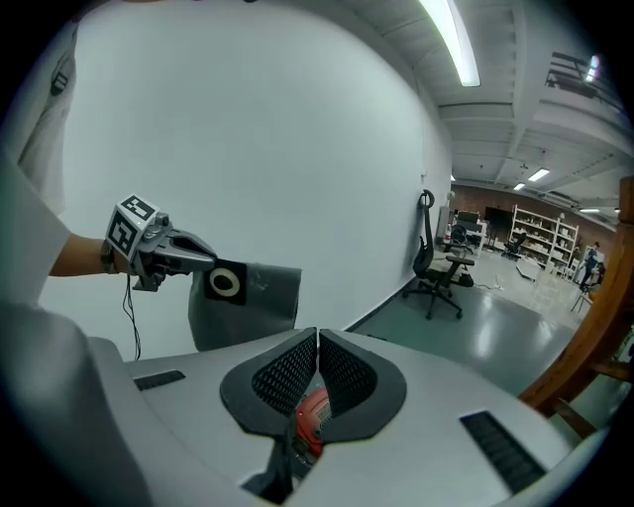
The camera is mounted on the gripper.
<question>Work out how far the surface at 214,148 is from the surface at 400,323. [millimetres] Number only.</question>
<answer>1623</answer>
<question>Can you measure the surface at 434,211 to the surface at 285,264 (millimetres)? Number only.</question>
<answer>2053</answer>
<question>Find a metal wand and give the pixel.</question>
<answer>no metal wand in view</answer>
